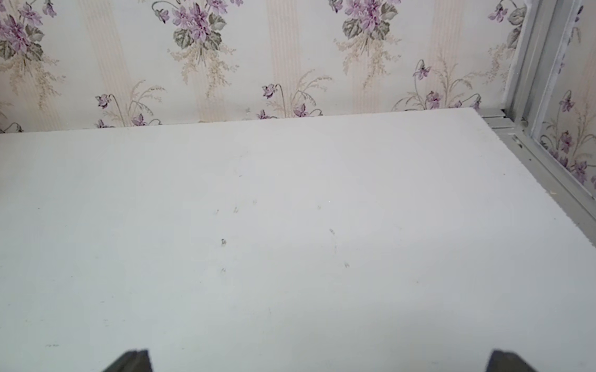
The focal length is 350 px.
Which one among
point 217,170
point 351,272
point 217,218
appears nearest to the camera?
point 351,272

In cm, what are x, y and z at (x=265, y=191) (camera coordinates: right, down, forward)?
(-3.1, 0.5, 35.3)

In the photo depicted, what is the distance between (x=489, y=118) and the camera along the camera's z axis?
0.509 metres

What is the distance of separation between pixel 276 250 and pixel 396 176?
0.485 ft

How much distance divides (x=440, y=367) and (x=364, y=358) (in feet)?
0.149

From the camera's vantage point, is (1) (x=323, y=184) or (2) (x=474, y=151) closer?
(1) (x=323, y=184)

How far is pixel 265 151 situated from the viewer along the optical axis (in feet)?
1.336

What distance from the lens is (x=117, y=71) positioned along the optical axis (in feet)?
1.616

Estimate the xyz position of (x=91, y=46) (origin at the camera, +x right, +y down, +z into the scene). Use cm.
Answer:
(-27.5, -17.5, 47.5)

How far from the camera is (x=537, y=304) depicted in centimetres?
24.1

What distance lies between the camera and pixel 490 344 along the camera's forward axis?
222 mm

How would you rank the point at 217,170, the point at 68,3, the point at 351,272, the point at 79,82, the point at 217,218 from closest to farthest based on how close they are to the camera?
the point at 351,272, the point at 217,218, the point at 217,170, the point at 68,3, the point at 79,82

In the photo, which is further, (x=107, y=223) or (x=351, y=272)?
(x=107, y=223)

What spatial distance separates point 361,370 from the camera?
0.215m

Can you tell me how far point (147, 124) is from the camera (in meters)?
0.529

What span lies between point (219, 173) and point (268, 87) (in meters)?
0.176

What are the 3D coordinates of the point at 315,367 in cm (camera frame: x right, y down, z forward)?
(1.1, 10.1, 21.8)

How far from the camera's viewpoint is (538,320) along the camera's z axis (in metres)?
0.232

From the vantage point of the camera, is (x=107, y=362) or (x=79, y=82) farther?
(x=79, y=82)

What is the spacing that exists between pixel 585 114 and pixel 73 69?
65.7 centimetres

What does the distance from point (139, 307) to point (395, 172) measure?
0.844 ft

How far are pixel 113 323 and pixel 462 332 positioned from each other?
233mm

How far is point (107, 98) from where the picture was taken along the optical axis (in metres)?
0.511
